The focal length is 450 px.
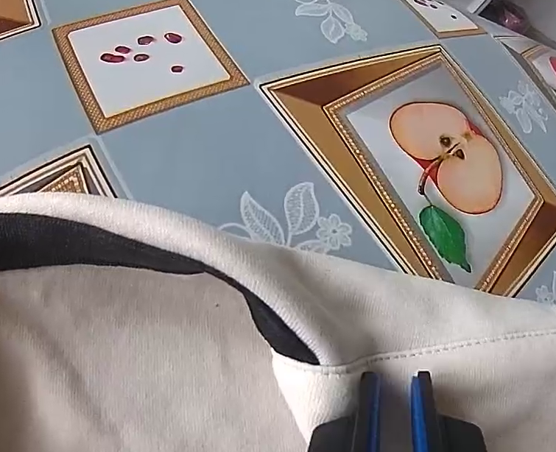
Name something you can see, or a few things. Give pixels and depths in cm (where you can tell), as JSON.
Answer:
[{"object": "beige garment", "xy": [110, 397], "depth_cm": 10.6}, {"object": "black ribbed band", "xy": [45, 249]}, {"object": "table", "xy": [258, 124], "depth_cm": 17.5}]

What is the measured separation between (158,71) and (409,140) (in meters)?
0.115

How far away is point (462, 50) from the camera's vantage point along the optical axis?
0.860 feet

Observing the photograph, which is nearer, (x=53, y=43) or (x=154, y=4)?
(x=53, y=43)

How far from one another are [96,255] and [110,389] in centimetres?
3.5

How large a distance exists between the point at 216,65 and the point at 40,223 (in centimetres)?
10.8

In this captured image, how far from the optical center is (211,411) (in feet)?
0.368

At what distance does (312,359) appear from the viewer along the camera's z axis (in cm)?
11.1

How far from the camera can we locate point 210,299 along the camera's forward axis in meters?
0.127

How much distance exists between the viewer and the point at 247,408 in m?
0.115

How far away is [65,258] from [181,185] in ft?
0.163

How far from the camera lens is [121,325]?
0.381 feet

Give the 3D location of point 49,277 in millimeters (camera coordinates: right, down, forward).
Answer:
(-64, 12, 114)

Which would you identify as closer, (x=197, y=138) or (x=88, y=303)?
(x=88, y=303)

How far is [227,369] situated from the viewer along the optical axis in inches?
4.69

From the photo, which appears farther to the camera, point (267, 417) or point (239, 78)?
point (239, 78)

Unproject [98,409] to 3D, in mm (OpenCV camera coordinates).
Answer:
(-49, 44, 104)

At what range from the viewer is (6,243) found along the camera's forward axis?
106 millimetres
